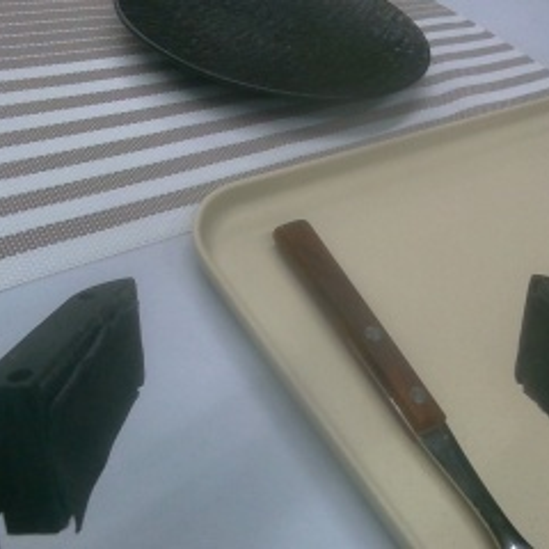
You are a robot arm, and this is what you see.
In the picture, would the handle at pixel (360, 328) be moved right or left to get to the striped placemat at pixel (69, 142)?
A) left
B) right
A
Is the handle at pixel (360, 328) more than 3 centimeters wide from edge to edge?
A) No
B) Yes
A
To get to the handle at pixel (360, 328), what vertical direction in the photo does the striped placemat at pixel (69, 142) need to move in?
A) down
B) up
A
